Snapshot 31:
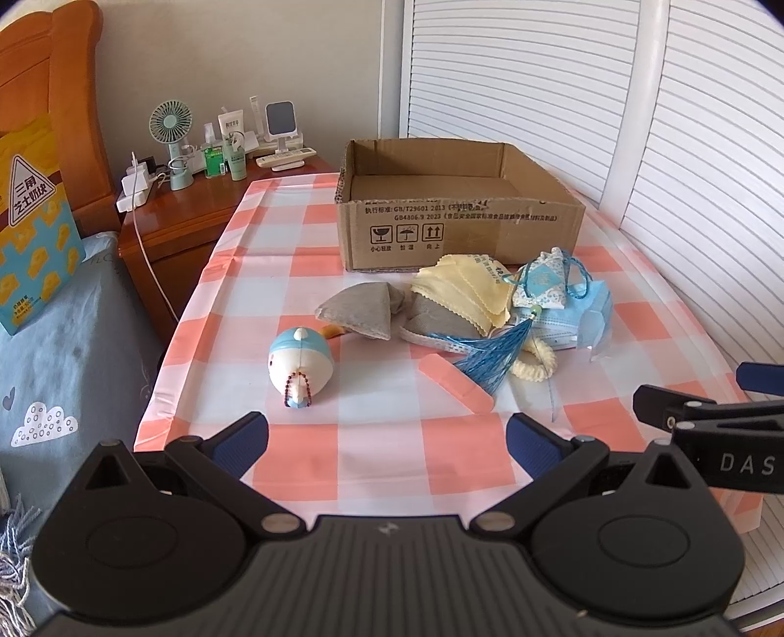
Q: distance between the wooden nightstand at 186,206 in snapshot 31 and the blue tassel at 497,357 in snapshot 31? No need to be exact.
about 64 cm
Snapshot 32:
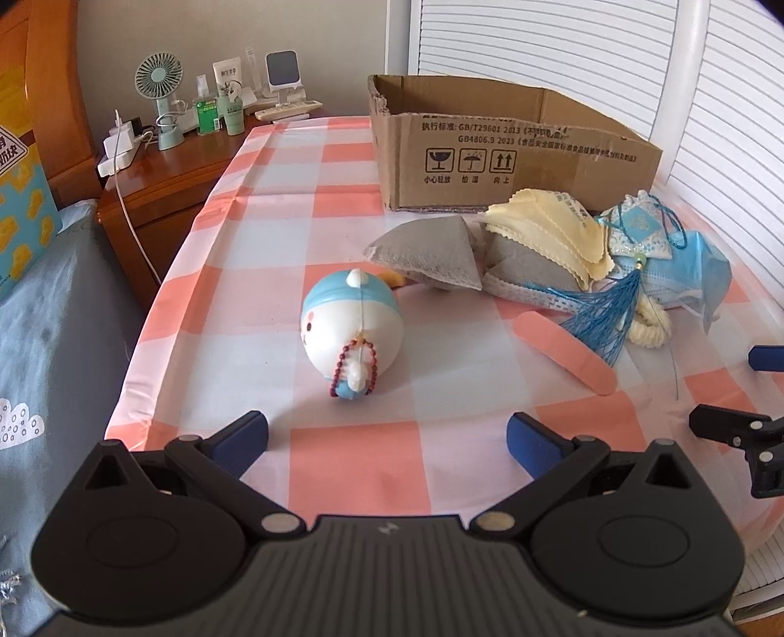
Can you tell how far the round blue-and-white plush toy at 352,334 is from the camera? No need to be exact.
about 14 cm
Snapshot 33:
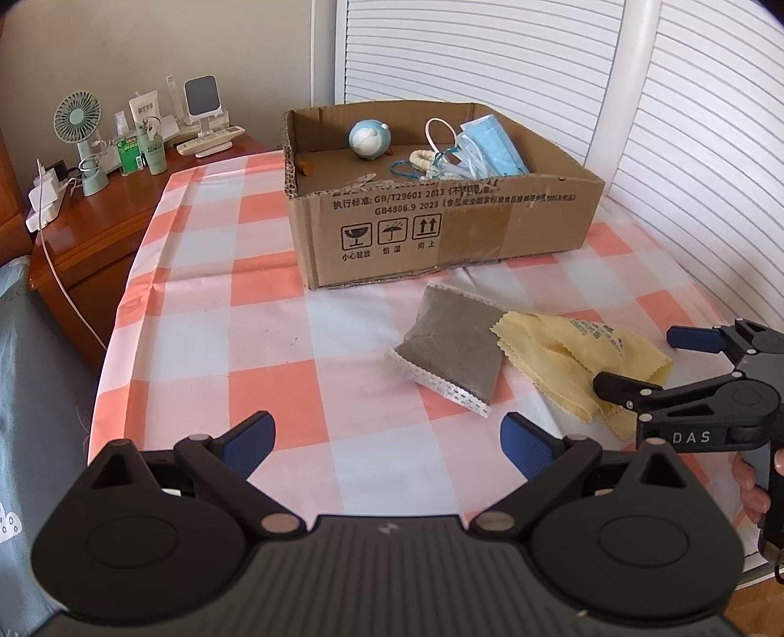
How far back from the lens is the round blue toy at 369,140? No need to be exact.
about 35 cm
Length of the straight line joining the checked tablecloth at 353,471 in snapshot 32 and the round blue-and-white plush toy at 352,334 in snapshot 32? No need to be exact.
about 5 cm
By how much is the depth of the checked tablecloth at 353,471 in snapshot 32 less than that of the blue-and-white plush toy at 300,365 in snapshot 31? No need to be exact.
9 cm
